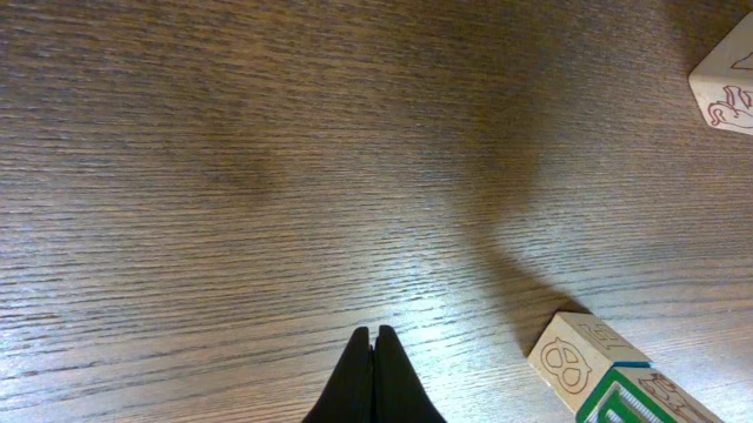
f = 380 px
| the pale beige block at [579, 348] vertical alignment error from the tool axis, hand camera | Down: 0.052 meters. |
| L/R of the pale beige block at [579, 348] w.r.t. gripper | Right. |
